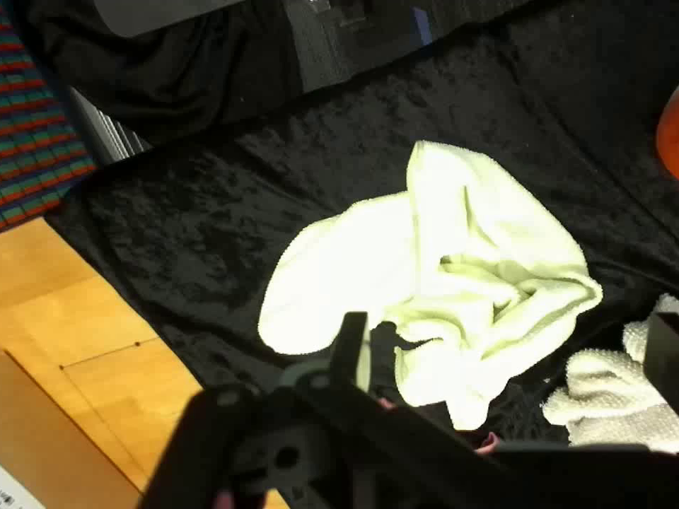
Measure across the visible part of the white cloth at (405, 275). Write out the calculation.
Real span ≈ 19.6 cm
Edges: (342, 213), (509, 377)
Span in the image = √((509 − 342)² + (377 − 213)²) = 234 px
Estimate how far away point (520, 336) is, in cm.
37.5
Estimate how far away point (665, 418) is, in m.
0.378
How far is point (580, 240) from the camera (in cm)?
39.7
